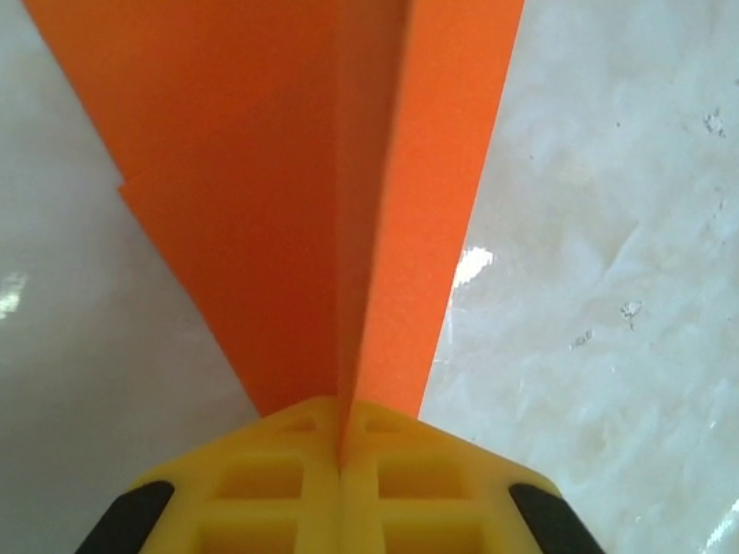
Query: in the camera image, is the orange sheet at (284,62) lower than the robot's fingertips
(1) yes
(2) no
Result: 2
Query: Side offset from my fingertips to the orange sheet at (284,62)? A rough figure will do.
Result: left 1 cm
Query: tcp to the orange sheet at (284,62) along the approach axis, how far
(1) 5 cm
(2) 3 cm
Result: 2
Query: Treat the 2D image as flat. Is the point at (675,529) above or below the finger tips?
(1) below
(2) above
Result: 1
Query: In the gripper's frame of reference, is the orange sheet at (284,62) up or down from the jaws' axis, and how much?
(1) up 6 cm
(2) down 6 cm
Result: 1
